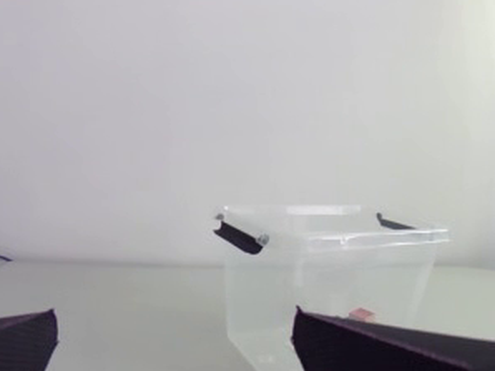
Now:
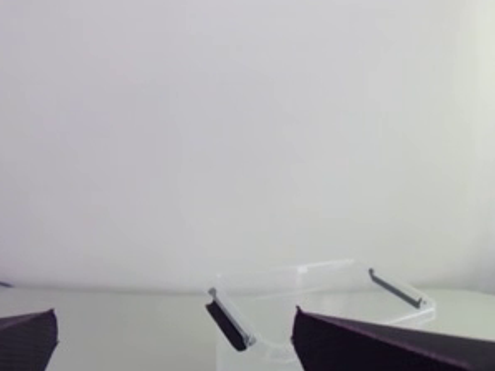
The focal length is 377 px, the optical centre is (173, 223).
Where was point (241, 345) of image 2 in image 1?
[255, 246]
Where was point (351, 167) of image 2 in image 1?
[349, 139]
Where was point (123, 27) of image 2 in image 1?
[129, 7]
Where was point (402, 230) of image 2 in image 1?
[404, 205]
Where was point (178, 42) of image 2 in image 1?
[180, 20]
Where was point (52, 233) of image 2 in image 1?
[54, 204]
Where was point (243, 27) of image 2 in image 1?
[241, 8]
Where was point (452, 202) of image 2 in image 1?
[452, 178]
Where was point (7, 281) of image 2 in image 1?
[6, 255]
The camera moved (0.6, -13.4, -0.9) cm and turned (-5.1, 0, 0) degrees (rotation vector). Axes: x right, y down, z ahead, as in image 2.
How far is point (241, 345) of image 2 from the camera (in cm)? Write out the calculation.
Match in image 1: (255, 246)
Lens distortion: too large to triangulate
Depth ≈ 37.4 cm
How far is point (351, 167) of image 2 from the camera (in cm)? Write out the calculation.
Match in image 1: (349, 139)
Lens distortion: too large to triangulate
Depth ≈ 77.0 cm
